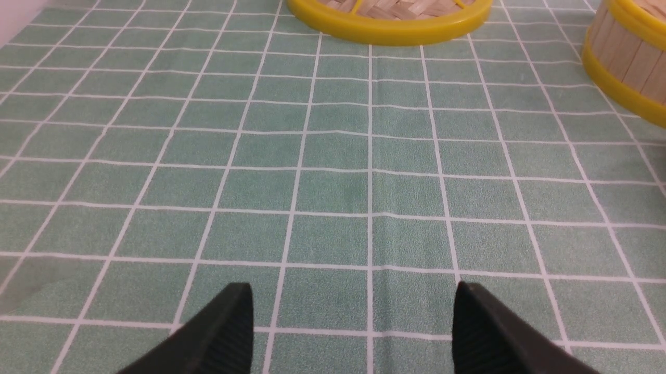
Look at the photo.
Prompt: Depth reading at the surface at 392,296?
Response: ~10.2 inches.

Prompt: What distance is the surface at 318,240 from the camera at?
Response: ~11.2 inches.

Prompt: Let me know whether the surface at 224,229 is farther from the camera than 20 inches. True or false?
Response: False.

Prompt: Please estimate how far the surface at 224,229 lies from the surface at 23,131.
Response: ~7.4 inches.

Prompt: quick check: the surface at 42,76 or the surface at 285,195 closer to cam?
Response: The surface at 285,195.

